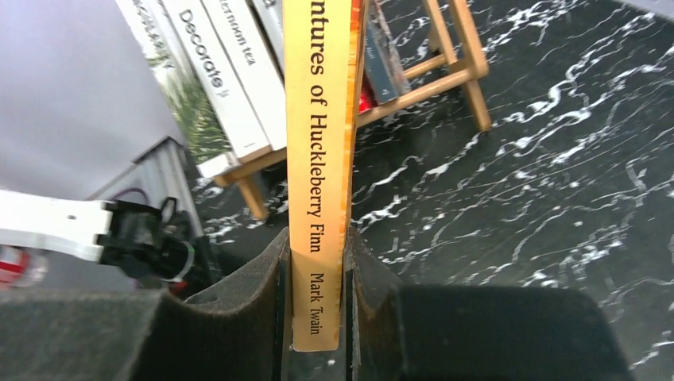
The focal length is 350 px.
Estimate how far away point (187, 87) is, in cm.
38.2
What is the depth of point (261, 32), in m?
0.38
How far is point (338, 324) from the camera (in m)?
0.13
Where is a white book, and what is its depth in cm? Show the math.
Location: (246, 36)
Edges: (238, 75), (273, 59)
Apparent size = sqrt((273 - 238)^2 + (75 - 59)^2) = 38 px
Real size ≈ 4.3 cm
Distance = focal length * real size / apparent size = 350 * 4.3 / 38 = 39.6 cm
